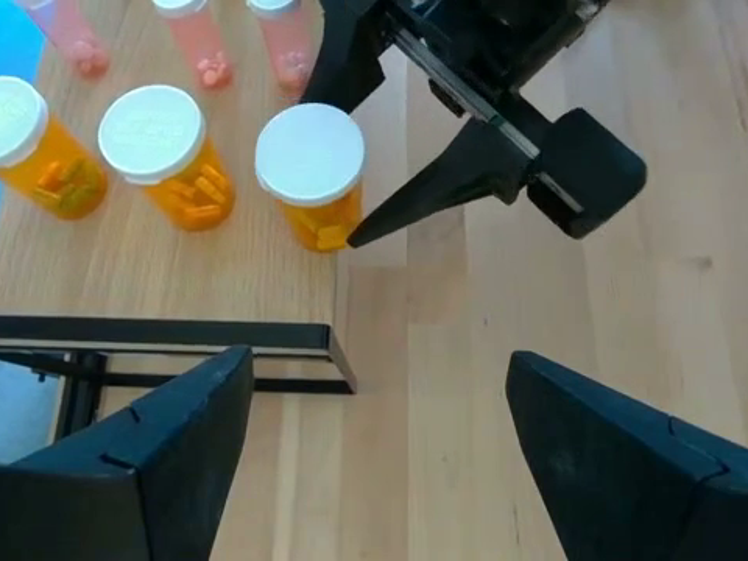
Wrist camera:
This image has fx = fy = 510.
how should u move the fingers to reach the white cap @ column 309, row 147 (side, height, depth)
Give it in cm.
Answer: 2.2 centimeters to the left, 3.7 centimeters up, 12.5 centimeters forward
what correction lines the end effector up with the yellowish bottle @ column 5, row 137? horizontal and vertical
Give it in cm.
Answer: 16.3 centimeters to the left, 4.1 centimeters up
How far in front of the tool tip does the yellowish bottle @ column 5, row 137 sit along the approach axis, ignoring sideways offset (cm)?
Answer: about 14.2 centimeters
